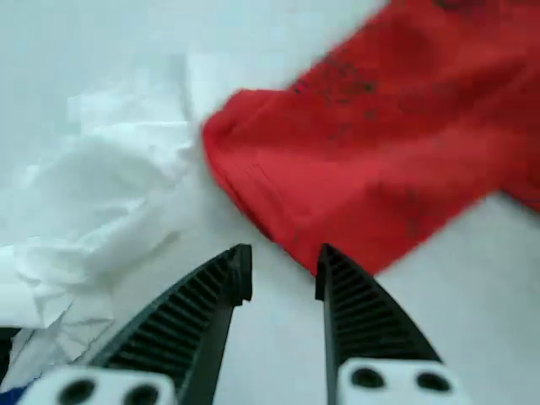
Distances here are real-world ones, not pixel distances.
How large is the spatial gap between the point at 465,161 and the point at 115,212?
7.80 inches

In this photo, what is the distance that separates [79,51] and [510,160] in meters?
0.296

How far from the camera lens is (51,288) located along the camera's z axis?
0.233 m

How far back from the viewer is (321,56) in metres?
0.232

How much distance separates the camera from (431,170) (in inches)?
7.83

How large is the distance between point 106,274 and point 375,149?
0.181 meters

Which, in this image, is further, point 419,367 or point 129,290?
point 129,290

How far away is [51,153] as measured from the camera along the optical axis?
27.5cm

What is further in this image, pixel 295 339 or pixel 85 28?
pixel 85 28

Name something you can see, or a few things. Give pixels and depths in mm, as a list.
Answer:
- red shirt (380, 152): 211 mm
- crumpled white shirt (110, 186): 233 mm

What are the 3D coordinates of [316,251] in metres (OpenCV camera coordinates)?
(0.026, 0.026, 0.209)

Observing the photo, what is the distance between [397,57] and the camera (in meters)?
0.213

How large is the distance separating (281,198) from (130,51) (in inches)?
6.34

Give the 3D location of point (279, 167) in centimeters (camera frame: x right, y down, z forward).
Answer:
(0.6, -2.1, 22.2)

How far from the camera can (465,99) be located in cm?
20.0

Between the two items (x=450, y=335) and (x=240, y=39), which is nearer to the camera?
(x=450, y=335)

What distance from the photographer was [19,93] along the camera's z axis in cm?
29.9

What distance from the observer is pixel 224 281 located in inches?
4.42
